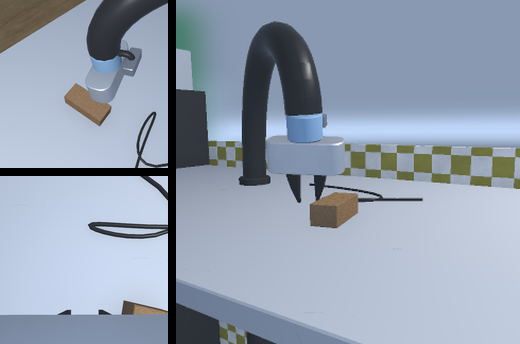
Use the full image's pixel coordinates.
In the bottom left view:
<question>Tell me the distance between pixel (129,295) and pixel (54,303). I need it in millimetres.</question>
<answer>98</answer>
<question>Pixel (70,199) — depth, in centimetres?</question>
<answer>18.9</answer>
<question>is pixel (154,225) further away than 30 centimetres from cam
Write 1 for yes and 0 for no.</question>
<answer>0</answer>
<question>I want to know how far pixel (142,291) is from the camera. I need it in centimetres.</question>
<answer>15.4</answer>
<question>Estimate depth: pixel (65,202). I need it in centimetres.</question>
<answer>18.8</answer>
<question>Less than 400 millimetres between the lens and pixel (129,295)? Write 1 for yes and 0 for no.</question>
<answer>1</answer>
